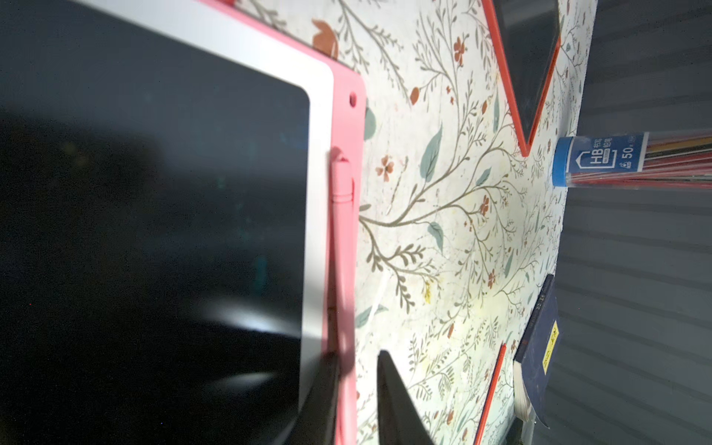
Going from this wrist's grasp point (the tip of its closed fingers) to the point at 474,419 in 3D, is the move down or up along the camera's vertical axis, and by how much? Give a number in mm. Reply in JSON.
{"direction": "down", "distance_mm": 138}

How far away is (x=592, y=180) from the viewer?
333 mm

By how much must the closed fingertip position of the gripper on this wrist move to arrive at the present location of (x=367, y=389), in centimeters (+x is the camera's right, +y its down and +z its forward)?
(0.6, 2.6, 2.6)

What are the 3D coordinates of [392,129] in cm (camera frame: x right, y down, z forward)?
(1.6, -3.8, 11.0)

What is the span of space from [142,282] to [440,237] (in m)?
0.139

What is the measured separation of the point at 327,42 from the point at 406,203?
7.2 centimetres

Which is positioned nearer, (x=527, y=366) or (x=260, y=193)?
(x=260, y=193)

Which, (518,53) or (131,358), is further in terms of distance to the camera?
(518,53)

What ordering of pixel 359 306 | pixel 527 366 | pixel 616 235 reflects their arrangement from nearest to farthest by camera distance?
1. pixel 359 306
2. pixel 527 366
3. pixel 616 235

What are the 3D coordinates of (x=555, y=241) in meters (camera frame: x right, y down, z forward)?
(0.362, 0.033, 0.452)

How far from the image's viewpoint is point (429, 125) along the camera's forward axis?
0.129 m

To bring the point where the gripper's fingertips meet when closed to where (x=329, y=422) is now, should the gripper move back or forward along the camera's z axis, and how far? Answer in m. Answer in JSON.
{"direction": "back", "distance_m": 0.028}

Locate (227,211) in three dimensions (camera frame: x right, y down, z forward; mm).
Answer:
(-33, -2, 64)

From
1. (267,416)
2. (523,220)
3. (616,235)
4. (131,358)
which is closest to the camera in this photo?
(131,358)

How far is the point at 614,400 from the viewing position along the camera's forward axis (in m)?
0.482

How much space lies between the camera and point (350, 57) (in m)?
0.089

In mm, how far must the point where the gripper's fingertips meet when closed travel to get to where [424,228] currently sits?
75

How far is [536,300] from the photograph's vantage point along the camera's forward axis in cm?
39.3

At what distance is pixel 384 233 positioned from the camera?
115 millimetres

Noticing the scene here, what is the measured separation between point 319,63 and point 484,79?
0.137m

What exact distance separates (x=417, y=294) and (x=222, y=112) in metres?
0.124

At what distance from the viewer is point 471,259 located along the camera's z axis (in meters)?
0.191

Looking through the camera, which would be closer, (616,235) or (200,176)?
(200,176)

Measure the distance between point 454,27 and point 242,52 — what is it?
0.121 metres

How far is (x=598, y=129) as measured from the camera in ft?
1.583

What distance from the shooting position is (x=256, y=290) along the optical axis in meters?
0.072
